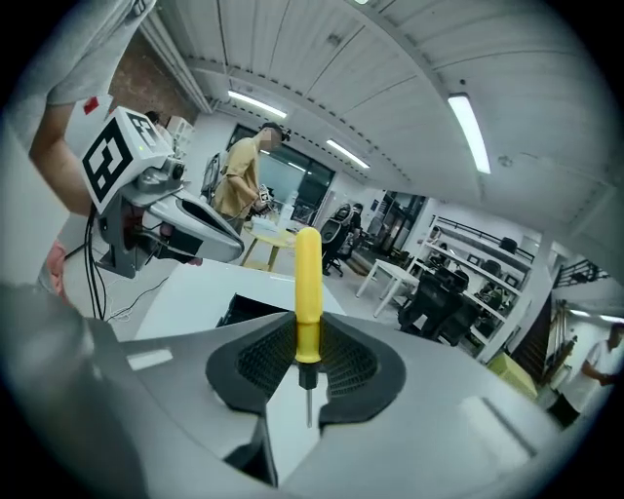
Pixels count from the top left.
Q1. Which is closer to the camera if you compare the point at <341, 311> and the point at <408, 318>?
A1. The point at <341, 311>

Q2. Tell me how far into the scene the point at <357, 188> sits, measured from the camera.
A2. Around 5.0 m

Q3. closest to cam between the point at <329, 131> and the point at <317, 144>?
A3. The point at <329, 131>

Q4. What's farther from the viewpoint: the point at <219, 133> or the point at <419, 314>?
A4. The point at <219, 133>

